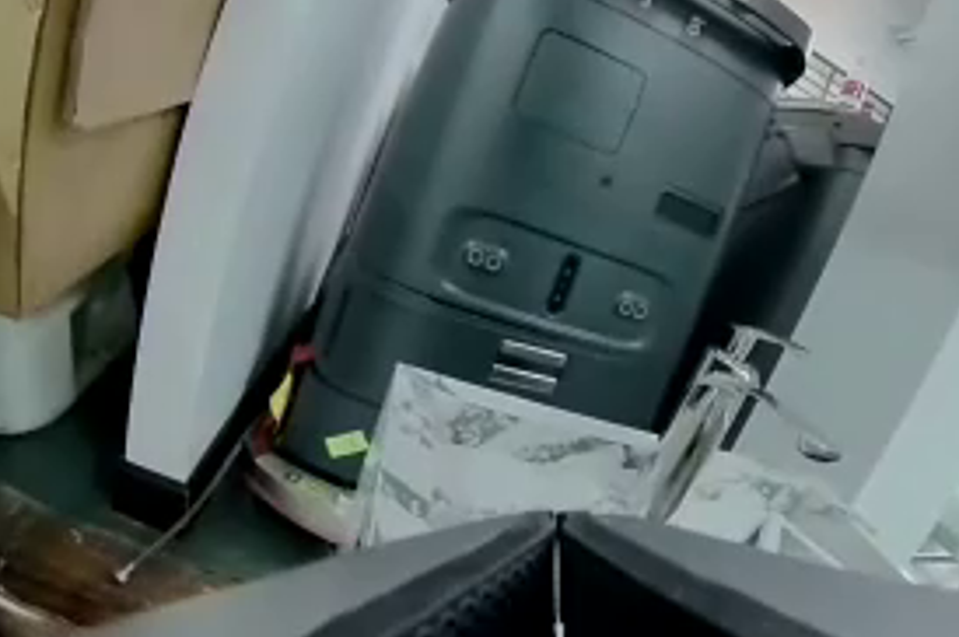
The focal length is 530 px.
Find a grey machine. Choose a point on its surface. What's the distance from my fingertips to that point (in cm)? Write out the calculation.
Where the fingertips would meet: pixel (589, 496), depth ~ 11.0 cm
Grey machine: pixel (589, 197), depth ~ 71.1 cm
Ahead = object depth - fingertip depth = 71.1 - 11.0 = 60.1 cm
Right of the fingertips ~ 4.2 cm
Down from the fingertips ~ -12.9 cm
Total distance = sqrt(ahead**2 + right**2 + down**2) = sqrt(60.1**2 + 4.2**2 + (-12.9)**2) = 61.6 cm
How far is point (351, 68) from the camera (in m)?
0.83
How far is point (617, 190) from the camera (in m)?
0.72
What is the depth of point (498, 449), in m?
0.40
